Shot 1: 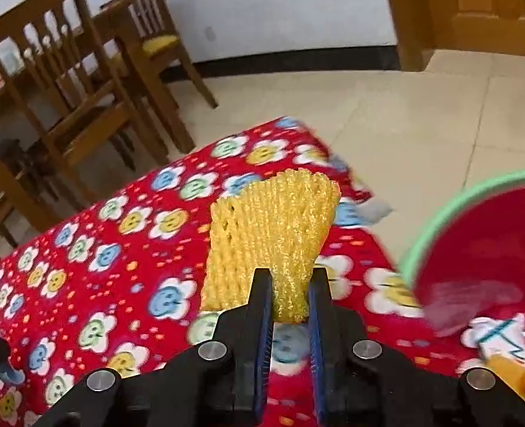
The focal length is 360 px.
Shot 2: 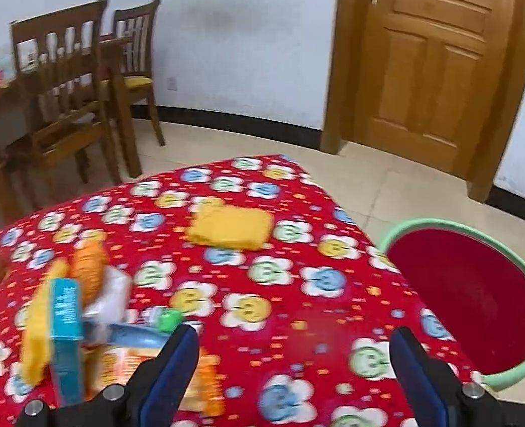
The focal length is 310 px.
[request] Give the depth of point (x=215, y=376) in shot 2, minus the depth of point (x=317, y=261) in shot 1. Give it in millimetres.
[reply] -33 mm
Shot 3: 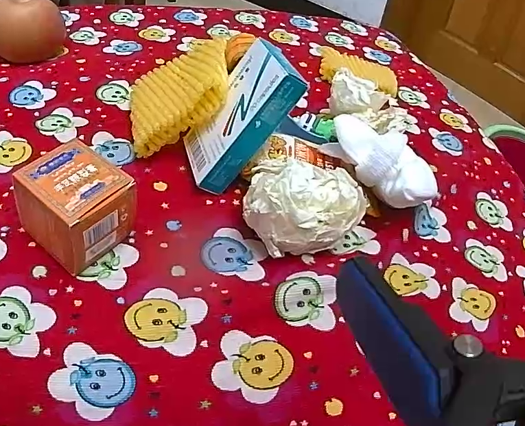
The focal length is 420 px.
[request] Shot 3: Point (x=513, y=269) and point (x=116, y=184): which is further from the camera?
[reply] point (x=513, y=269)
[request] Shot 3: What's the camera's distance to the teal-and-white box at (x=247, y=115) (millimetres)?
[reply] 233 mm
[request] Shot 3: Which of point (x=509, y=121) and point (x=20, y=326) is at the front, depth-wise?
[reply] point (x=20, y=326)
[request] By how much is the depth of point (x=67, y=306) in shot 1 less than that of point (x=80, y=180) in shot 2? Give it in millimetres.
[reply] 1292 mm
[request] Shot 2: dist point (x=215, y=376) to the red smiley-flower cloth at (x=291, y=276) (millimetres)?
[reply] 111 mm
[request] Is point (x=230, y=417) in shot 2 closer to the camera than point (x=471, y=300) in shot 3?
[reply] yep
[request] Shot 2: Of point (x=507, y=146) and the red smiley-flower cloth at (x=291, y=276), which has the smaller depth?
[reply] the red smiley-flower cloth at (x=291, y=276)
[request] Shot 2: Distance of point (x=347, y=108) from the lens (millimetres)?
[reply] 1623 mm
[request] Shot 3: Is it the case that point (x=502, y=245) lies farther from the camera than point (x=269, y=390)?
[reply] yep
